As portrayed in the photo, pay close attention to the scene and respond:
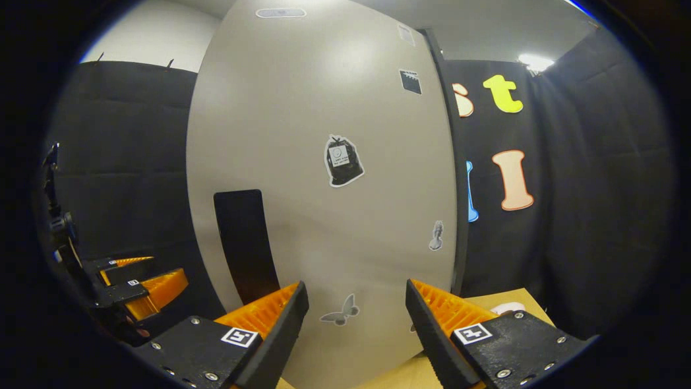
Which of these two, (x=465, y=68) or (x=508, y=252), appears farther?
(x=465, y=68)

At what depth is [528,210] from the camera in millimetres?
652

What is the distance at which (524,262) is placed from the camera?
62.8 cm

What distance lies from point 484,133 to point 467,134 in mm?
87

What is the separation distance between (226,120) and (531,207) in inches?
41.22

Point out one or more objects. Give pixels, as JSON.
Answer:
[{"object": "cabinet door", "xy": [320, 196]}]

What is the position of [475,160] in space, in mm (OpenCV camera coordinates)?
(554, -162, 765)

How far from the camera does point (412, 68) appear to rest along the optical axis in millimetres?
251

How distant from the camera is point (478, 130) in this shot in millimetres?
778

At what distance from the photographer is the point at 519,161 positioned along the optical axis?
692 mm

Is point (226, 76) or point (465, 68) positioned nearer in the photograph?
point (226, 76)

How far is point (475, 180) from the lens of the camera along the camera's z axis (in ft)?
2.451

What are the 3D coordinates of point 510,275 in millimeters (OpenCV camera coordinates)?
(715, 417, 644)

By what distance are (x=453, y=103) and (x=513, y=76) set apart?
1.031 metres

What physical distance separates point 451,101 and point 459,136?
0.075 meters

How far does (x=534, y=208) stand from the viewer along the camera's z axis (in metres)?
0.641

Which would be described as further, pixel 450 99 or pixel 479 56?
pixel 479 56

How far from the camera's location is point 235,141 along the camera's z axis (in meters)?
0.125
